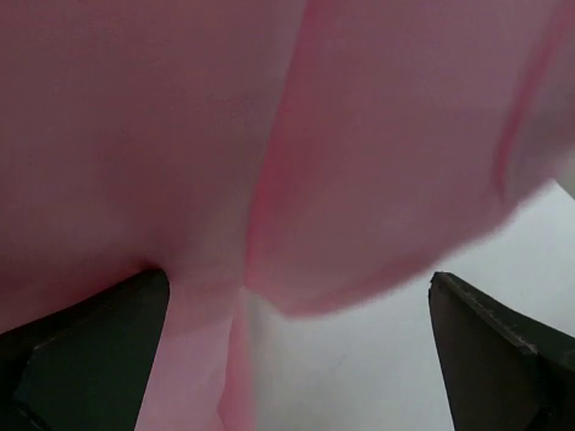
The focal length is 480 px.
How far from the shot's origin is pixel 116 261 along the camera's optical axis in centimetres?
14.3

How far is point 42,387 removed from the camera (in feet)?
0.279

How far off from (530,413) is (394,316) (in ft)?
0.921

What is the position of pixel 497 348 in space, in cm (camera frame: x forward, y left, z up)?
(9.1, -4.1, -2.6)

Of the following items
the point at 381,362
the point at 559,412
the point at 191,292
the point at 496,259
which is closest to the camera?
the point at 559,412

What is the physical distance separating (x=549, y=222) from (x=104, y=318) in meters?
0.480

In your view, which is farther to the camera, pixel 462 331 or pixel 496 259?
pixel 496 259

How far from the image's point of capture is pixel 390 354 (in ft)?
1.099

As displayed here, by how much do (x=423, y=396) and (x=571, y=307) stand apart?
197 mm

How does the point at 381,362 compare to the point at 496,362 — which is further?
the point at 381,362

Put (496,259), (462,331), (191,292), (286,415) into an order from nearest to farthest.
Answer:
(462,331), (191,292), (286,415), (496,259)

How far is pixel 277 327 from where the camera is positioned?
0.316 metres

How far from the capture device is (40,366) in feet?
0.278

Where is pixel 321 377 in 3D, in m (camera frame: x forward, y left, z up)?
(0.309, -0.023, -0.106)

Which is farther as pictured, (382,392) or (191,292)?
(382,392)

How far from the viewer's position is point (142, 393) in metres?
0.131

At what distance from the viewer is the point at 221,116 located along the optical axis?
0.129 meters

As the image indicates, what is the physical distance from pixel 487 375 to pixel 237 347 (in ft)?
0.730

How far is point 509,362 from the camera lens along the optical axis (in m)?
0.085

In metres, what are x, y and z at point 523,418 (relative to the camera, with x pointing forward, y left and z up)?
(0.080, -0.041, -0.035)

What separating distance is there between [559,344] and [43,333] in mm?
98

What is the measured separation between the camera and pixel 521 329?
0.302ft

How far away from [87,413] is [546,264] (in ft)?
1.460
